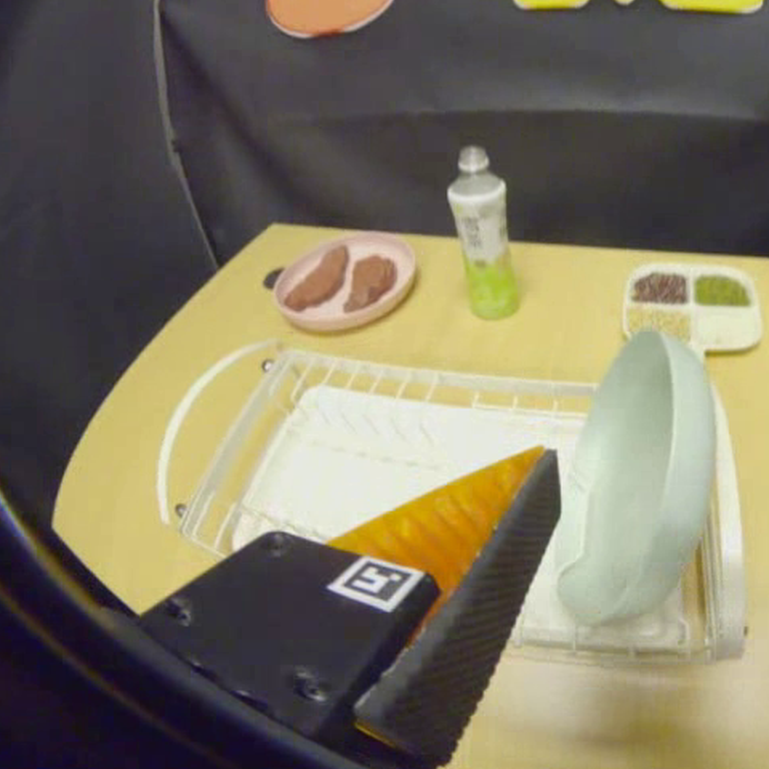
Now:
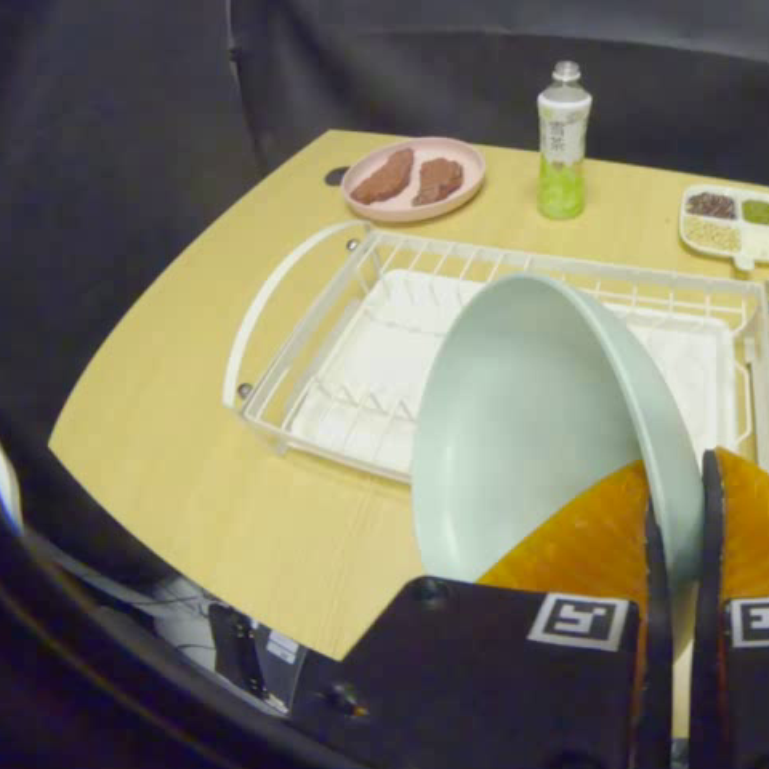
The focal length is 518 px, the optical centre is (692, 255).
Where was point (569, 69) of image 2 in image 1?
[475, 157]
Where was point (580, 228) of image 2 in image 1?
[516, 328]
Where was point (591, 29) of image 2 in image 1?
[519, 99]
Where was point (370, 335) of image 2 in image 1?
[300, 456]
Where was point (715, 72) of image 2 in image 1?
[654, 133]
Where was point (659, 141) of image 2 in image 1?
[603, 215]
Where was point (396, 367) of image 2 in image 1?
[325, 492]
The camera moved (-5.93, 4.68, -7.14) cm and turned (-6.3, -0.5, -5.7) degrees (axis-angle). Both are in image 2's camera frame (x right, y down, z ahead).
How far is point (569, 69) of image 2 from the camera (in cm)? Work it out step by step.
Match in image 1: (475, 157)
Lens distortion: too large to triangulate
Depth by eye ≈ 52.8 cm
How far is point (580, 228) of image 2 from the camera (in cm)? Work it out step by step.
Match in image 1: (516, 328)
Lens distortion: too large to triangulate
Depth by eye ≈ 63.0 cm
